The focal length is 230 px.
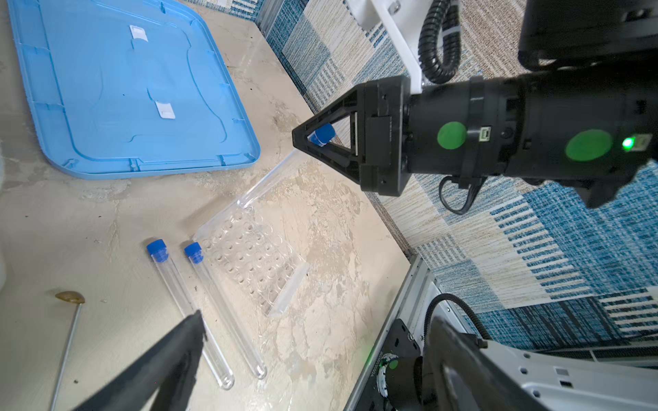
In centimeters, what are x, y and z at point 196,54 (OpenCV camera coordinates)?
(-21.2, -23.9, 41.2)

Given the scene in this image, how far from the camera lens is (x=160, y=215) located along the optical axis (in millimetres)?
268

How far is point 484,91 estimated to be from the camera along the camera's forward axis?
0.128 m

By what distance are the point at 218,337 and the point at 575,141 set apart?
12.56 inches

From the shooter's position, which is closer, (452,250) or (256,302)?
(256,302)

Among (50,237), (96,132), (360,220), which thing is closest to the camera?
(50,237)

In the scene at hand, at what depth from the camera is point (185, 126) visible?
333 millimetres

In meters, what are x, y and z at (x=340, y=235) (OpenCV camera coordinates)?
(0.046, 0.068, 0.443)

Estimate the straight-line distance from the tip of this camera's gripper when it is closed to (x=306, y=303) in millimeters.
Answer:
258

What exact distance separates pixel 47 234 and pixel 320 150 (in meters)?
0.253

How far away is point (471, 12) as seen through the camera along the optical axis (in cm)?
40.0

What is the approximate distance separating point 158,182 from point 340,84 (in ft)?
1.549

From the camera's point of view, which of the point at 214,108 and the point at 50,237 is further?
the point at 214,108

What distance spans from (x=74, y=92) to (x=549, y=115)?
42.8 cm

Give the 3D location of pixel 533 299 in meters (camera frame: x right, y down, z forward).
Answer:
(0.452, 0.197, 0.478)

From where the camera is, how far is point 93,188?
0.241 meters

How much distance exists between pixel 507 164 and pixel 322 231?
1.022 ft

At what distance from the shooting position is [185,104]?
13.84 inches

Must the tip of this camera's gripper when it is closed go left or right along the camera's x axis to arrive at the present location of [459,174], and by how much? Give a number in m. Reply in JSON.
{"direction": "right", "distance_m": 0.095}

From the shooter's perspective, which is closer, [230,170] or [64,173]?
[64,173]

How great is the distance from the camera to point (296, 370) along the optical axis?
28.5 cm

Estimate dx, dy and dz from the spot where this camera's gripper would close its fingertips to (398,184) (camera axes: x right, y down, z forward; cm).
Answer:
(5.1, -5.9, 4.5)

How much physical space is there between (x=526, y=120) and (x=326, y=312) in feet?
1.040

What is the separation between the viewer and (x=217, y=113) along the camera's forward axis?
380 millimetres

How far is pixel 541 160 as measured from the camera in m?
0.124

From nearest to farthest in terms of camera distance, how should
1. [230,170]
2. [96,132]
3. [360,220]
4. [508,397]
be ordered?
[508,397] < [96,132] < [230,170] < [360,220]

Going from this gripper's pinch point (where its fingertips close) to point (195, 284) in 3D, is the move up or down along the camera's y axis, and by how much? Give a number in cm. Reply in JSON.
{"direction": "down", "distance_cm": 4.0}
